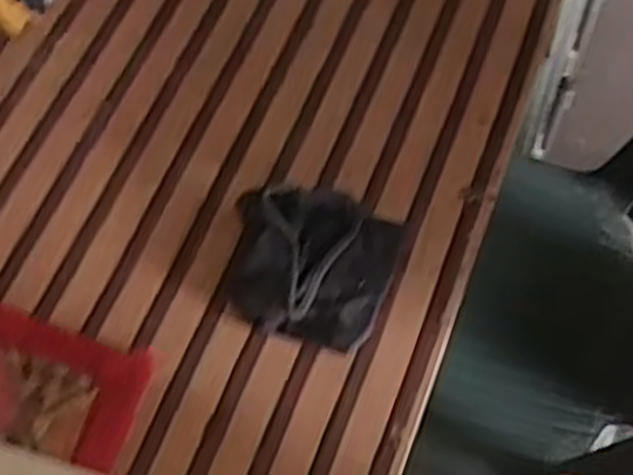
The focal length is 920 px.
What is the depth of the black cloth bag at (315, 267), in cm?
72.2
